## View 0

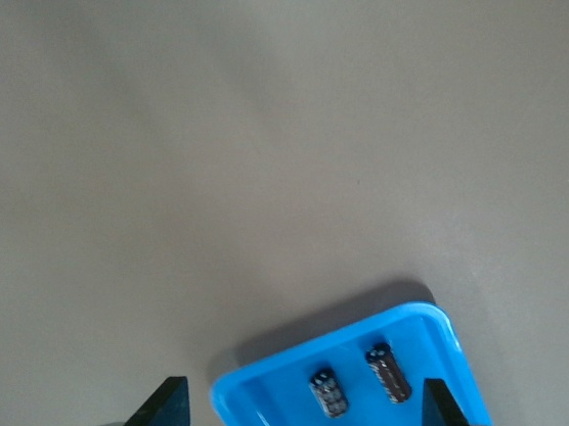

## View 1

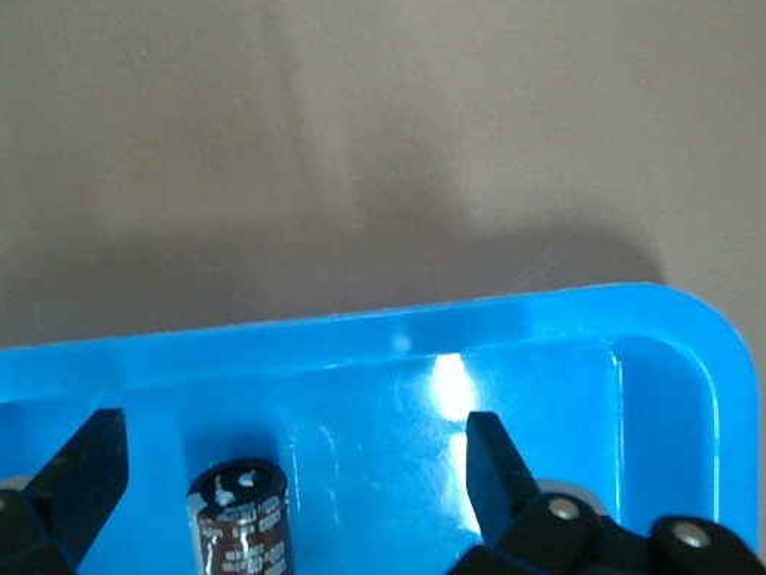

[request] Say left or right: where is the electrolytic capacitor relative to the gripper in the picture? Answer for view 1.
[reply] Left.
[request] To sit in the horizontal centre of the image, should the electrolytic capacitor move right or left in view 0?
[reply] Left.
